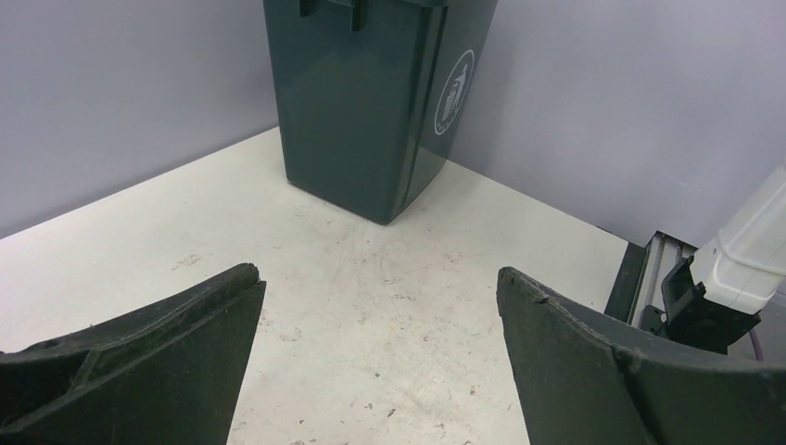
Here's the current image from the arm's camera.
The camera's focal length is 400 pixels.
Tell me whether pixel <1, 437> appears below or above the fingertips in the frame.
below

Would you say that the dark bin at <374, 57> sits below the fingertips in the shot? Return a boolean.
false

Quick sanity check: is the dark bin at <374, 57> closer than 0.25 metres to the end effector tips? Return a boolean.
false

